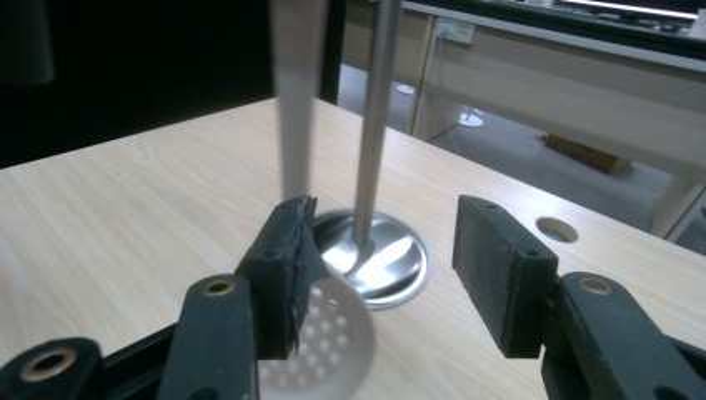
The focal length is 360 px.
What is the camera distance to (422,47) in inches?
67.20

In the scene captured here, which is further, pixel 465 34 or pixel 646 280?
pixel 465 34

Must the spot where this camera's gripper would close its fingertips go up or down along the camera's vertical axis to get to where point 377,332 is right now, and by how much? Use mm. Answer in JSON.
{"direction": "down", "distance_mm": 101}

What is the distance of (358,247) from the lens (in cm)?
36.4

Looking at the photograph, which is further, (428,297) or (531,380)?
(428,297)

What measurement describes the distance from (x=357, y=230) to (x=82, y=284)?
24.6 cm

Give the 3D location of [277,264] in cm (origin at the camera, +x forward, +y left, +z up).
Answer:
(7.1, 1.5, -1.2)

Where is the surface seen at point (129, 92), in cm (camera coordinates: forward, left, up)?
(81.8, 50.7, 24.7)

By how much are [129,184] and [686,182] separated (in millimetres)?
1920

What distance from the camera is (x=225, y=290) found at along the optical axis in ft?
0.219

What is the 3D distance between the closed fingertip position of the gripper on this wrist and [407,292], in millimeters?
238

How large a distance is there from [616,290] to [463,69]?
1.796 metres

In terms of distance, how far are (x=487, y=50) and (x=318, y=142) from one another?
1337 millimetres

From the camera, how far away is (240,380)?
48 millimetres

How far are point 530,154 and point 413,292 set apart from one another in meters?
2.075

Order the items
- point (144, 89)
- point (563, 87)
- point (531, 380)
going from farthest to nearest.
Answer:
point (563, 87) > point (144, 89) > point (531, 380)

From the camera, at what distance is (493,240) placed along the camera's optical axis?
3.15 inches

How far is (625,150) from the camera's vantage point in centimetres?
140.9

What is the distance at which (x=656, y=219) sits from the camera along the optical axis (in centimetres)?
157.7

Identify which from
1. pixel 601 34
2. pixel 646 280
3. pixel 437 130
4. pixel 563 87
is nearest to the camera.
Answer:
pixel 646 280

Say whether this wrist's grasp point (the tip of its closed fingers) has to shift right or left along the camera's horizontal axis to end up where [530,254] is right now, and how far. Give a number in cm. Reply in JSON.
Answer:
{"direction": "right", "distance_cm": 2.6}

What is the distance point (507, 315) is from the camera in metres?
0.074

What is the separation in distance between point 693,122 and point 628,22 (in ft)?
1.900

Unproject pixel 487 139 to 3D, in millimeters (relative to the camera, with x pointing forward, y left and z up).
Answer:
(2207, -830, 378)

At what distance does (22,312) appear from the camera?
0.283 metres

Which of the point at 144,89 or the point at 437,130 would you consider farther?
the point at 437,130

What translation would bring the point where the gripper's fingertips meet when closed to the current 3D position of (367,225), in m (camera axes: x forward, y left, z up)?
(0.240, -0.006, -0.016)
